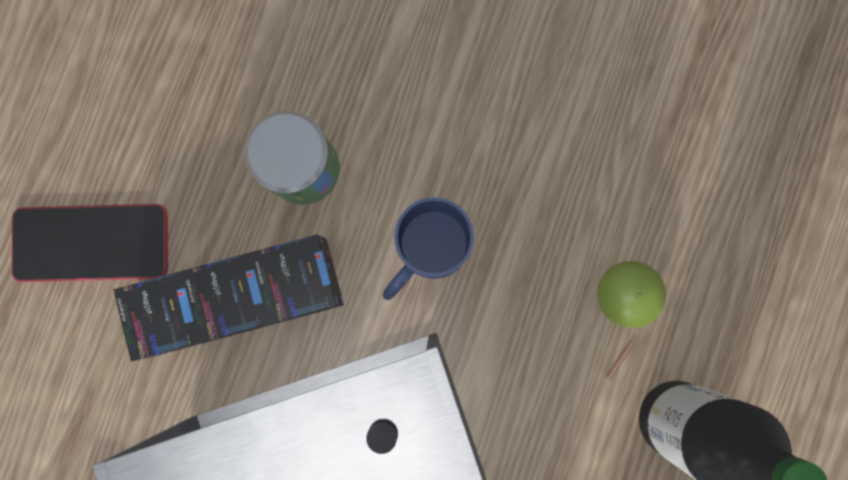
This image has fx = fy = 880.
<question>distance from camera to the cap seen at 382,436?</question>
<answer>Around 59.9 centimeters.</answer>
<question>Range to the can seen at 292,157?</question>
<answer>Around 77.6 centimeters.</answer>
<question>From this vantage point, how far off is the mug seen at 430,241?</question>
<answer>Around 87.6 centimeters.</answer>
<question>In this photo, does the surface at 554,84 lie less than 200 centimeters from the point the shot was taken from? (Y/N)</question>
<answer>Y.</answer>
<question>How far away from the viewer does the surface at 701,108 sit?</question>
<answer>Around 88.4 centimeters.</answer>
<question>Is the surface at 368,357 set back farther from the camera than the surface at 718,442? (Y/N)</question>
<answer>Y.</answer>
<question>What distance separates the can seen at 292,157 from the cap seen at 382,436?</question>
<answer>Around 28.7 centimeters.</answer>
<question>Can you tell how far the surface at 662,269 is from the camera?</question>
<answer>Around 87.5 centimeters.</answer>
